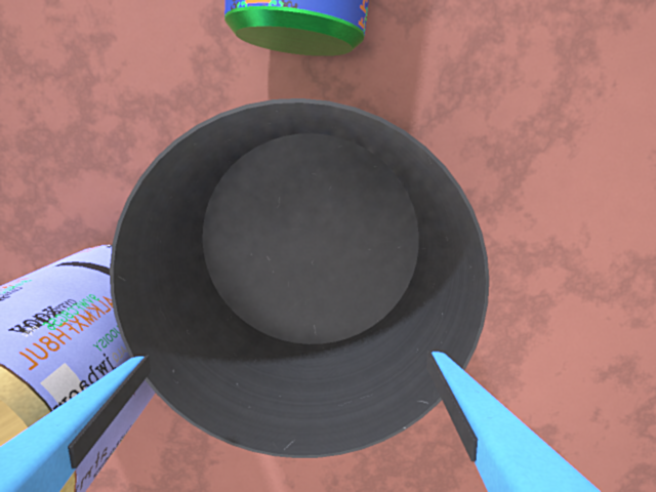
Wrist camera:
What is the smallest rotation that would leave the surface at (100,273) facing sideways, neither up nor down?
0 deg

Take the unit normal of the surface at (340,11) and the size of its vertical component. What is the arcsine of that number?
51 deg

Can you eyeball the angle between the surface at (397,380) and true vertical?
6 deg

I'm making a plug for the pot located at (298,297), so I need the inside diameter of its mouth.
11.9 centimetres

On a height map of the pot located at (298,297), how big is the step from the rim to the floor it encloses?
7.0 centimetres

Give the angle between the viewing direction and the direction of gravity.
14 deg

